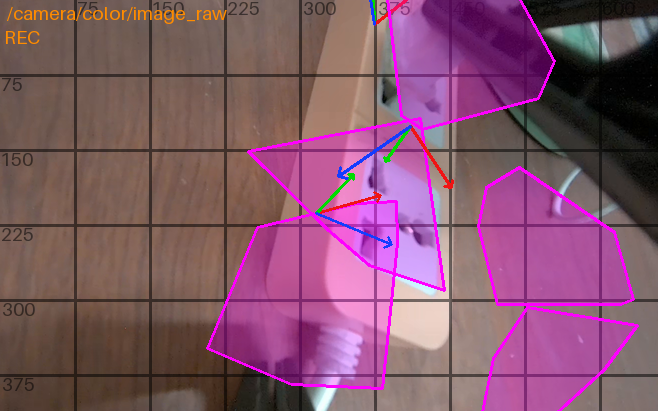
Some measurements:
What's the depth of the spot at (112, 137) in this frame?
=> 8.1 cm
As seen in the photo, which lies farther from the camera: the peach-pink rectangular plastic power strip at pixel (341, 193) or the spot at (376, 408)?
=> the spot at (376, 408)
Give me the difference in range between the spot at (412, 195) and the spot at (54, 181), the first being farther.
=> 3.5 cm
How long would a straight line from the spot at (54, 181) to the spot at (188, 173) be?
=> 3.3 cm
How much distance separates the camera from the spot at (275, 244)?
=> 10.7 cm
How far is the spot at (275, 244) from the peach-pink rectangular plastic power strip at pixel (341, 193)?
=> 3.0 cm
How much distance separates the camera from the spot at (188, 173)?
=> 9.3 cm
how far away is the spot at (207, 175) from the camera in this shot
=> 9.7 cm
